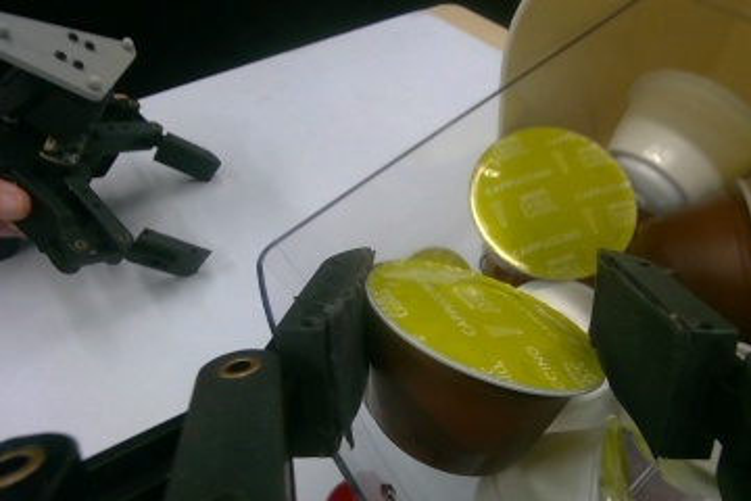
Q1. What's the z-distance of the yellow-green foil lid @ (x=551, y=191) from the camera? A rough figure will do.
A1. around 0.14 m

Q2. What's the minimum gripper opening that fits around the yellow-green foil lid @ (x=551, y=191)? A rough figure will do.
A2. around 0.05 m

